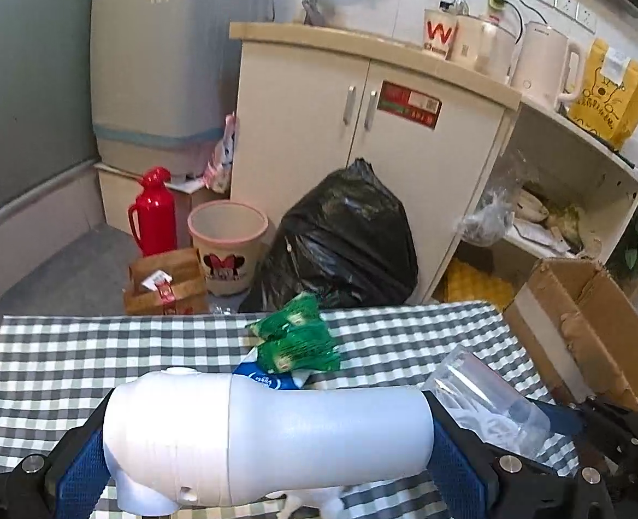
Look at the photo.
Prompt: What depth does the camera see the spot at [214, 403] at? (in inches) Number only.
Response: 3.1

Prompt: Estimate how far from the lens the spot at [189, 245] is. (in inches) Number only.
Response: 41.8

Prompt: From this vantage point, how far off is the spot at [112, 232]? (in inches) Number only.
Response: 46.5

Prompt: Could you figure out which of the spot at [453, 74] and the spot at [436, 197] is farther away?
Response: spot at [436, 197]

